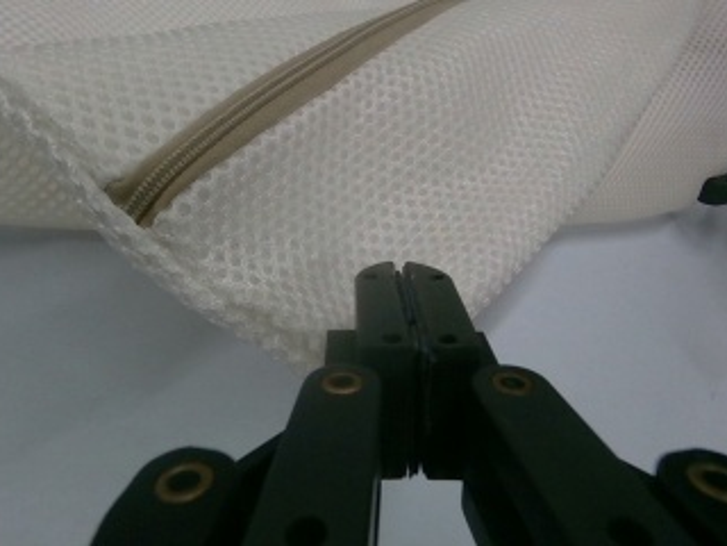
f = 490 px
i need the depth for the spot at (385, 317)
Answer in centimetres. Around 8.9 cm
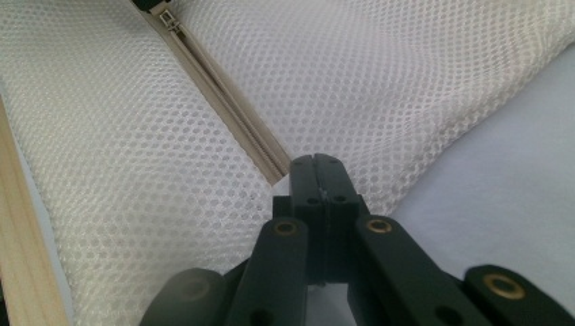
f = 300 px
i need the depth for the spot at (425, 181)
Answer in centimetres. Around 10.3 cm
